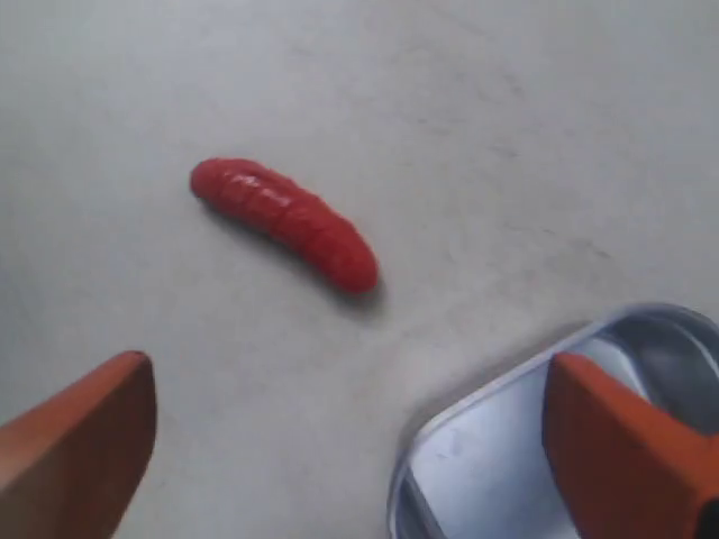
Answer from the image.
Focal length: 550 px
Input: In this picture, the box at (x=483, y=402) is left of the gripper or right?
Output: right
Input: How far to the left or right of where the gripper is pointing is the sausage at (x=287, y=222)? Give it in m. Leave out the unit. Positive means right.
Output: -0.028
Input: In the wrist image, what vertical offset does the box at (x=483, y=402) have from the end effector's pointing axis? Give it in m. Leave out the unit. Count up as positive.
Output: -0.086
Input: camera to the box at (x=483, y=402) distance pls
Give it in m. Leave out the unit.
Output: 0.257
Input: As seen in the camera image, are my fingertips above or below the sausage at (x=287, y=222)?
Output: below
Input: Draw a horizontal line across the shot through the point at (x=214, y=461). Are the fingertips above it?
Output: yes
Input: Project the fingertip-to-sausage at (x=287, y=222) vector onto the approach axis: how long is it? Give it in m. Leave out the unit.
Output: 0.124
